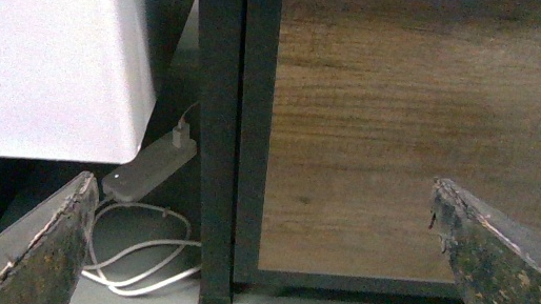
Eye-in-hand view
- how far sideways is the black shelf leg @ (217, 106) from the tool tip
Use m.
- My estimate is 0.016 m to the left.
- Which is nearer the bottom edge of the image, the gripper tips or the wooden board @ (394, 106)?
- The gripper tips are closer to the bottom edge than the wooden board @ (394, 106).
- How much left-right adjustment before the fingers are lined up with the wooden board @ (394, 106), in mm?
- Should be 148 mm to the right.
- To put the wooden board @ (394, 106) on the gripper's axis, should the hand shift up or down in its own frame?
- It's down in the gripper's frame.
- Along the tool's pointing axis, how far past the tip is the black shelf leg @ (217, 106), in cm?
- Looks like 26.3 cm.
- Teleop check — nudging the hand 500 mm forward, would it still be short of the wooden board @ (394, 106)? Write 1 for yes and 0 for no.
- 0
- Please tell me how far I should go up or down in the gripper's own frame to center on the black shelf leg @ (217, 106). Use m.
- Go 0.132 m down.
